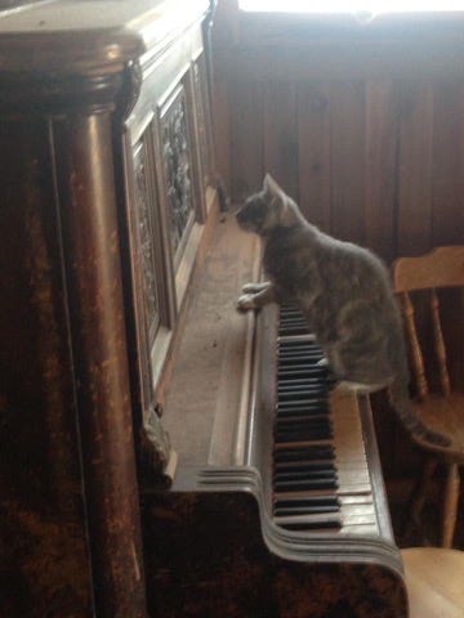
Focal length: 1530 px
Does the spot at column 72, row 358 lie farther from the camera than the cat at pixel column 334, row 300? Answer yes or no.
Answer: no
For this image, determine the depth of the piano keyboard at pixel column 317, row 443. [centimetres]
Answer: Around 266.2 cm.
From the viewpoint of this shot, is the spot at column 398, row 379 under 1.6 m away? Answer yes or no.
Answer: no
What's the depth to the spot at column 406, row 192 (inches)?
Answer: Roughly 142.8 in.
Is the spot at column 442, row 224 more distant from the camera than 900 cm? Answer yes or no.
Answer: no
